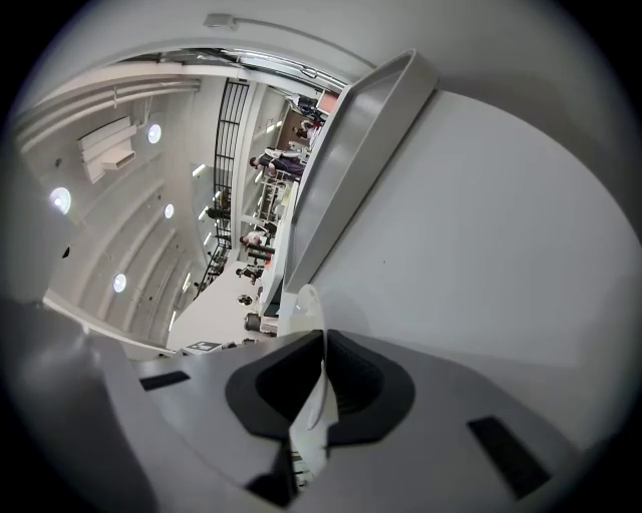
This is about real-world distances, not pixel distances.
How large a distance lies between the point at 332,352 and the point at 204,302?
19.086 feet

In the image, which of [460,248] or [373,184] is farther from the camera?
[373,184]

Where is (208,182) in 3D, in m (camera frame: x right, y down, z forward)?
(-4.394, -2.873, 4.550)

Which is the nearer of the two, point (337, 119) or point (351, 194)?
point (351, 194)

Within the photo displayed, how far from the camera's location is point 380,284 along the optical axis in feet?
0.356

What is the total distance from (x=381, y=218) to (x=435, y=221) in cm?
5.1

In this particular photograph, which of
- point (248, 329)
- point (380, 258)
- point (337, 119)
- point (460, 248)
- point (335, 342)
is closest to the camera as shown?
point (460, 248)

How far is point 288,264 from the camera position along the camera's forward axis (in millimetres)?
334

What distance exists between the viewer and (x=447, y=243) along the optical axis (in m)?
0.066

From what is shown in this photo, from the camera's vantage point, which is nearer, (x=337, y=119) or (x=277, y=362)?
(x=277, y=362)

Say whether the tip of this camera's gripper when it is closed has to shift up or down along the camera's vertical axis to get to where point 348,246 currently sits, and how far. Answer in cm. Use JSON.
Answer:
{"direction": "up", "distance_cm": 6.6}

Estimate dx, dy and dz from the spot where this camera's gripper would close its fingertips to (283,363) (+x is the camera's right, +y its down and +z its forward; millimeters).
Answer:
(-14, 1, -39)

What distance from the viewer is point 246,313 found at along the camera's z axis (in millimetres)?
4337

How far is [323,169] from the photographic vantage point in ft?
0.967

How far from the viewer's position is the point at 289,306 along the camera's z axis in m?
0.358

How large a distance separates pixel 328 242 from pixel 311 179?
0.237 m

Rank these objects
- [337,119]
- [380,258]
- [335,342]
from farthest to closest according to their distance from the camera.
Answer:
[337,119] > [380,258] > [335,342]

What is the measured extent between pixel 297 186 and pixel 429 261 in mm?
980

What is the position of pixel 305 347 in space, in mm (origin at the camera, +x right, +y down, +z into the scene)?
(-12, 55, 87)

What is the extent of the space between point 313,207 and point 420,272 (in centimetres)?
25.7

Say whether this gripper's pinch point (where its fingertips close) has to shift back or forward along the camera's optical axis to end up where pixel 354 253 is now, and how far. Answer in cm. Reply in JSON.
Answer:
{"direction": "forward", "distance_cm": 4.3}

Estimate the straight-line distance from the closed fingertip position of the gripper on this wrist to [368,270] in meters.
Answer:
0.064

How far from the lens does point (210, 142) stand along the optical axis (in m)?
3.541

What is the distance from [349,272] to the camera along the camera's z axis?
0.497ft

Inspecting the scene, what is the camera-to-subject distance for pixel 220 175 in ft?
14.844

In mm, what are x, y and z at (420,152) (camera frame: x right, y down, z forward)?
(71, -78, 88)

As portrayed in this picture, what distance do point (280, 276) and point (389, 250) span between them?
0.541 metres
